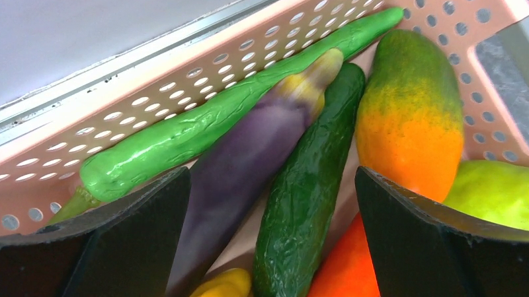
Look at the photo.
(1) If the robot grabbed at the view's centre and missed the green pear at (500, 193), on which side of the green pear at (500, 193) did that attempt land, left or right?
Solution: left
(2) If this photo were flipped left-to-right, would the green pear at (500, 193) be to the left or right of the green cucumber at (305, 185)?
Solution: left
